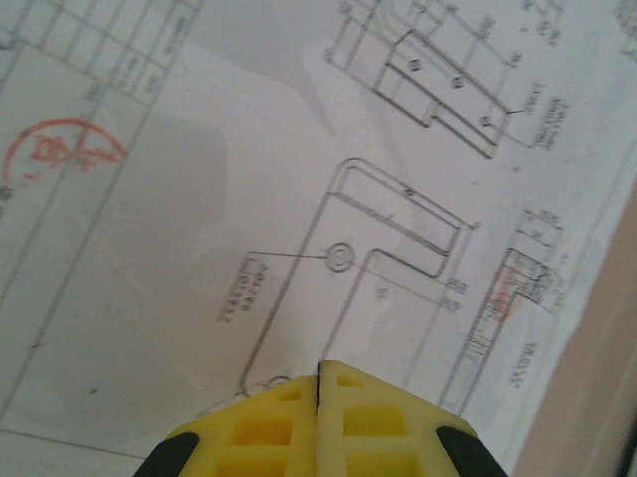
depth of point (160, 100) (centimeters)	9
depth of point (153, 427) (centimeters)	9
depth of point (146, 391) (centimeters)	9
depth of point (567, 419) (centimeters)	16
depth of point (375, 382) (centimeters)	8
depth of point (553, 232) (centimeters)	14
